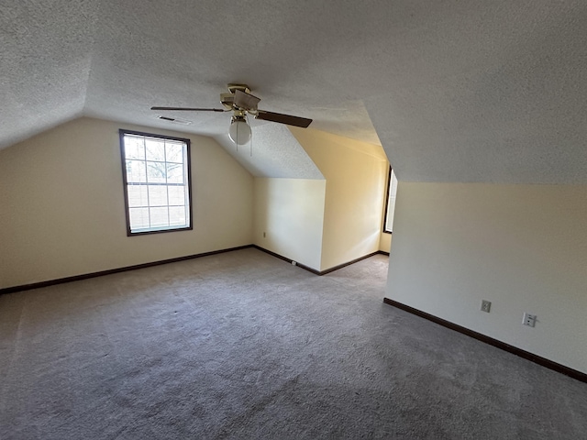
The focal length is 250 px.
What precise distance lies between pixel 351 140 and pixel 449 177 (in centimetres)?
168

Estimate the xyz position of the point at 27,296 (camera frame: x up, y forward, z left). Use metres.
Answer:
(-0.92, 3.01, 3.21)

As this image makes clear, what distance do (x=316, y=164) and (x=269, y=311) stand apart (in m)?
2.11

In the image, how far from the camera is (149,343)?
90.4 inches

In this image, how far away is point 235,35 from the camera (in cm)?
129

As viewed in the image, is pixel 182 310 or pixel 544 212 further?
pixel 182 310

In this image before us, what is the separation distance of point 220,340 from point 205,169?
3.19 m

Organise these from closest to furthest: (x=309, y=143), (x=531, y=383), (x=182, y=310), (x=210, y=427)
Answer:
(x=210, y=427)
(x=531, y=383)
(x=182, y=310)
(x=309, y=143)

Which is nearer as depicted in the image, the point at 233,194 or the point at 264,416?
the point at 264,416

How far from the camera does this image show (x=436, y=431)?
1576mm

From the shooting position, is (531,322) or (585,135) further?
(531,322)

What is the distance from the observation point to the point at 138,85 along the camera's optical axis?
207 centimetres

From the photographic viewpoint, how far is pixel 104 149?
3.52m

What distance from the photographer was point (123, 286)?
3400 millimetres

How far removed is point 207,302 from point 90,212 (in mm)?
2173

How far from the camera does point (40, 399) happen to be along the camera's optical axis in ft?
5.51

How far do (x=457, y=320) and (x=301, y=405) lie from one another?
6.48 feet

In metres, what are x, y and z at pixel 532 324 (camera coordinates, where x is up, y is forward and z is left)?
(-0.96, 2.28, -2.18)

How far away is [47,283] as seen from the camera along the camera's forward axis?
10.8 ft

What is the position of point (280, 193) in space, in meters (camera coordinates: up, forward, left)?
(0.50, 4.76, 0.25)

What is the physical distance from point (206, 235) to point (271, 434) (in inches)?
149

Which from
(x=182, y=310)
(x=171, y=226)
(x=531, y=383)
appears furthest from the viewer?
(x=171, y=226)

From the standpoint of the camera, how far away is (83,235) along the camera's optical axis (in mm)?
3486
